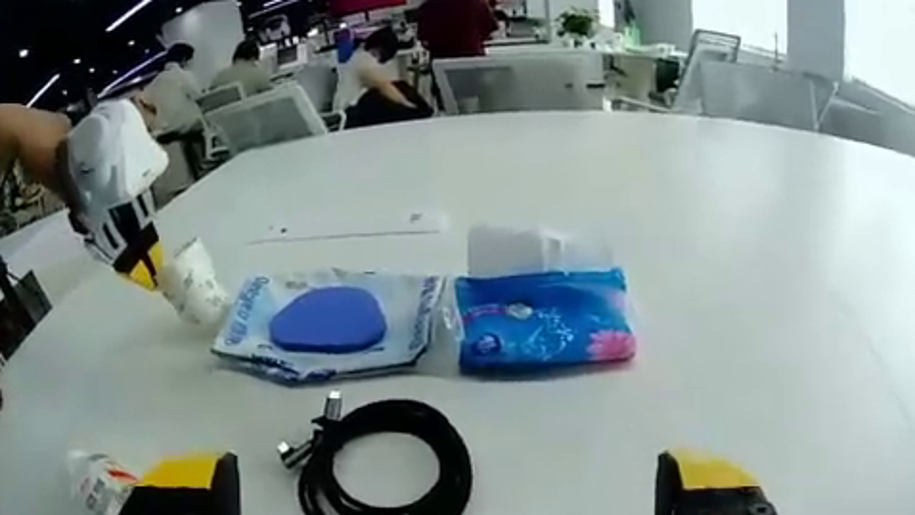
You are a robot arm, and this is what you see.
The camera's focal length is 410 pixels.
Of the blue disc or the blue tissue pack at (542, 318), which one would someone be wrong to call the one on the right in this photo?
=> the blue disc
To reach the blue tissue pack starting at the blue disc, which would be the wrong way to move in the image, left or right?
=> left
